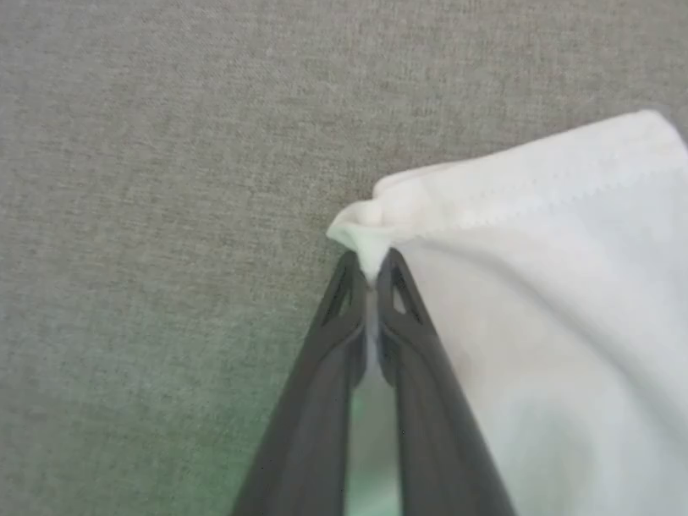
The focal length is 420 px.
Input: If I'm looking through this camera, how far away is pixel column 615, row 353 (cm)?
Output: Somewhere near 11 cm.
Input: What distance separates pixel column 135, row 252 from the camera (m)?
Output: The camera is 0.13 m from pixel column 135, row 252.
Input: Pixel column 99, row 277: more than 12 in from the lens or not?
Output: No.
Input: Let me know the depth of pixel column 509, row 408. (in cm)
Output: I'd say 11 cm.
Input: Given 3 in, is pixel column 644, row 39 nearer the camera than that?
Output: No.
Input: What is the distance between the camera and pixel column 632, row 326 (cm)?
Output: Close to 11 cm.
